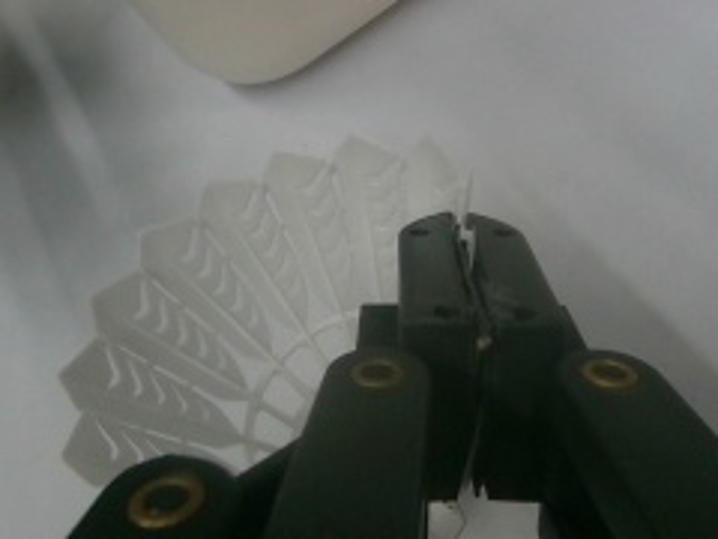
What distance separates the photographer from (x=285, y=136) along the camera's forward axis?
20.8 centimetres

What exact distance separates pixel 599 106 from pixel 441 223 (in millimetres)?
84

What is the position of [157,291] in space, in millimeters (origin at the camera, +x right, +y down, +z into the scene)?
(-48, 5, 159)

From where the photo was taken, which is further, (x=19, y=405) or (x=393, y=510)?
(x=19, y=405)

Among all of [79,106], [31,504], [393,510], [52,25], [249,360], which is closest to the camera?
[393,510]

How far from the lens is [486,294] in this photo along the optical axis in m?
0.09

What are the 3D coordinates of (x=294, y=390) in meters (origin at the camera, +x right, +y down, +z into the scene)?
(-0.016, 0.030, 0.166)

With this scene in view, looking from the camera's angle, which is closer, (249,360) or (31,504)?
(249,360)

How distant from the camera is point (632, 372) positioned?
72 millimetres

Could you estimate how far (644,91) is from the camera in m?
0.17

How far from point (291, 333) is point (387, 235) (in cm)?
3.5

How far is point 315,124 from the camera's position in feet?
0.67

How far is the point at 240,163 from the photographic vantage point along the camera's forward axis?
0.687ft

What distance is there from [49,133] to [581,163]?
19.2 cm

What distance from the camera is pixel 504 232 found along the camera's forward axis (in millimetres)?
111

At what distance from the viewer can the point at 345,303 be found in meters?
0.17

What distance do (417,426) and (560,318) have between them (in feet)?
0.08

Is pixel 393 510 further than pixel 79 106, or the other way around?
pixel 79 106

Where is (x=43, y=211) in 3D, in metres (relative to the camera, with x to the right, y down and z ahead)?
(-0.110, -0.021, 0.232)

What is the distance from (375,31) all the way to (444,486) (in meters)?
0.17

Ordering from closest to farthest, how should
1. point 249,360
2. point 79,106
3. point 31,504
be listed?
point 249,360, point 31,504, point 79,106

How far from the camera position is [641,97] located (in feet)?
0.56

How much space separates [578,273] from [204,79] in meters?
0.15
